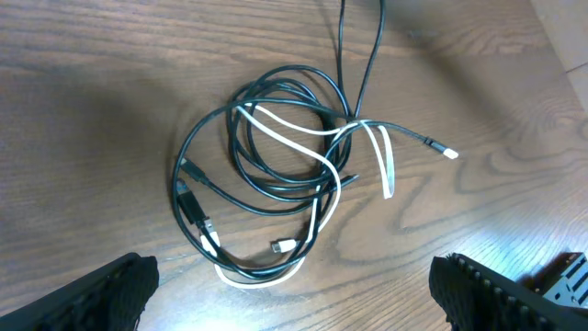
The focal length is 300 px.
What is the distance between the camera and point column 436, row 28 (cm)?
52.4 cm.

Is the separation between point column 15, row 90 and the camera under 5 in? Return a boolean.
False

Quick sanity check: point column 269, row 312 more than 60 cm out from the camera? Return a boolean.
False

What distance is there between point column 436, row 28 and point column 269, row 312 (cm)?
52.9 cm.

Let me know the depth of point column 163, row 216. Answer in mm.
251 mm.

